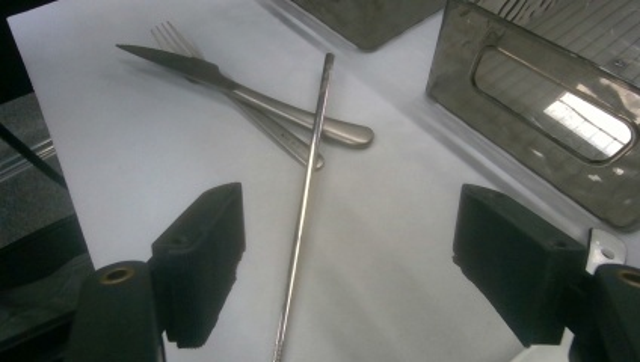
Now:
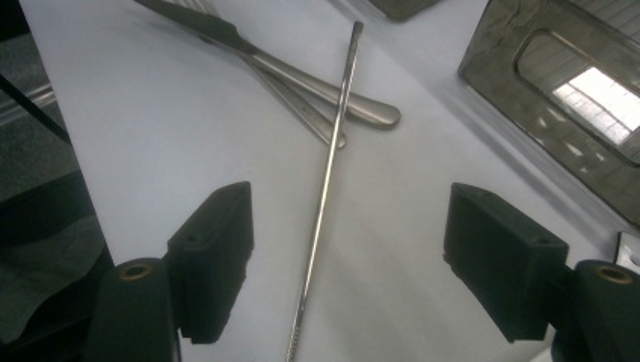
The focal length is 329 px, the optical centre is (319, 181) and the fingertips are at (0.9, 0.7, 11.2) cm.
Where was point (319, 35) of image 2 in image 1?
[294, 68]
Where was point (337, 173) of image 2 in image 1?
[316, 192]
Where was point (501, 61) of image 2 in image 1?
[462, 78]
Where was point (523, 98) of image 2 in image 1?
[487, 111]
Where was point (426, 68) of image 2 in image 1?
[396, 91]
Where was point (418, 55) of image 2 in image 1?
[388, 79]
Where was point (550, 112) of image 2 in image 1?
[513, 121]
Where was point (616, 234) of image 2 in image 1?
[587, 230]
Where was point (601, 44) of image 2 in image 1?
[540, 55]
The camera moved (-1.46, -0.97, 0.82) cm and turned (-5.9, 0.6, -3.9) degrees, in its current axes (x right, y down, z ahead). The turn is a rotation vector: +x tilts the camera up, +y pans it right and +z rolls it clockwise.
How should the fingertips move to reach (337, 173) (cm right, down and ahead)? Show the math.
Match in image 1: (316, 192)
Lens distortion: small
With the camera's turn undone = (316, 192) rotated by (5.9, -0.6, 3.9) degrees = (313, 158)
Disparity in x = 313 − 337 = -24 px
Pixels from centre = 313 − 319 = -6 px
Depth = (focal length × move right − pixels from centre × move ahead) / disparity = (329 × (-1.46) − (-6) × 0.82) / (-24) = (-480.34 − (-4.92)) / (-24) = -475.42 / (-24) = 19.8 cm
Right of the camera = (x − centre x) × depth / focal length = (337 − 319) × 19.8 / 329 = 1.1 cm
Down from the camera = (y − centre y) × depth / focal length = (173 − 181) × 19.8 / 329 = -0.5 cm
Offset = (right, down, depth) − fingertips = (1.1, -0.5, 19.8) − (0.9, 0.7, 11.2) = (0.2, -1.2, 8.6) cm
Would the fingertips close on that exact spot? no
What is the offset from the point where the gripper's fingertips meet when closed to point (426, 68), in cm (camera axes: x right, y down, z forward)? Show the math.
Match in image 1: (396, 91)
Lens distortion: small
With the camera's turn undone = (396, 91) rotated by (5.9, -0.6, 3.9) degrees = (402, 59)
Disparity in x = 402 − 426 = -24 px
Pixels from centre = 402 − 319 = 83 px
Depth = (focal length × move right − pixels from centre × move ahead) / disparity = (329 × (-1.46) − 83 × 0.82) / (-24) = (-480.34 − 68.06) / (-24) = -548.4 / (-24) = 22.8 cm
Right of the camera = (x − centre x) × depth / focal length = (426 − 319) × 22.8 / 329 = 7.4 cm
Down from the camera = (y − centre y) × depth / focal length = (68 − 181) × 22.8 / 329 = -7.8 cm
Offset = (right, down, depth) − fingertips = (7.4, -7.8, 22.8) − (0.9, 0.7, 11.2) = (6.5, -8.5, 11.6) cm
Would the fingertips close on that exact spot? no
